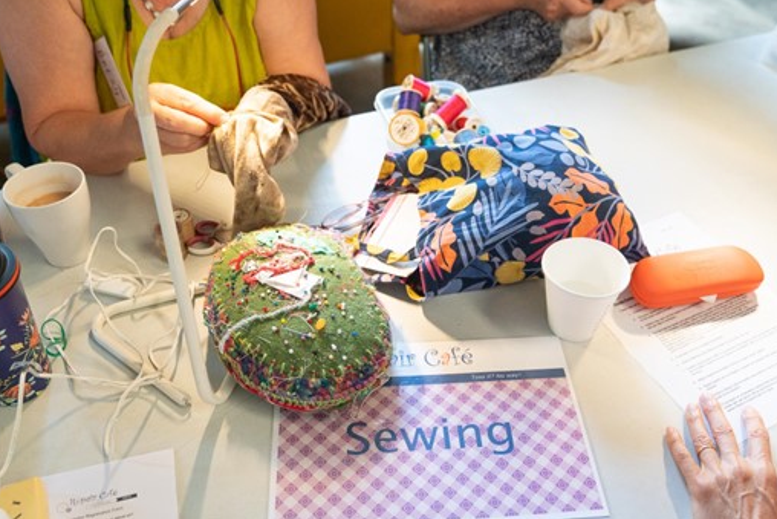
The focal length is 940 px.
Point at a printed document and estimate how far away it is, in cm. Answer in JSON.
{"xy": [722, 343], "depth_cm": 101.2}
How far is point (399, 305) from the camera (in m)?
1.045
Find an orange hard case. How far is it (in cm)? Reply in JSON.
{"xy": [695, 276], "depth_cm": 104.0}
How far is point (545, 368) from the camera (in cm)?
97.7
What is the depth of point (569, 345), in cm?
100.5
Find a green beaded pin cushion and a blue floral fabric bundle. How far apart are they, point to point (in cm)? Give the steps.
Green beaded pin cushion: pixel (297, 319), depth: about 89.1 cm
Blue floral fabric bundle: pixel (503, 208), depth: about 102.3 cm
Offset in the image plane: about 23.3 cm
Depth offset = 102.3 - 89.1 = 13.2 cm
Distance = sqrt(offset in the image plane^2 + depth offset^2) = sqrt(23.3^2 + 13.2^2) = 26.8 cm
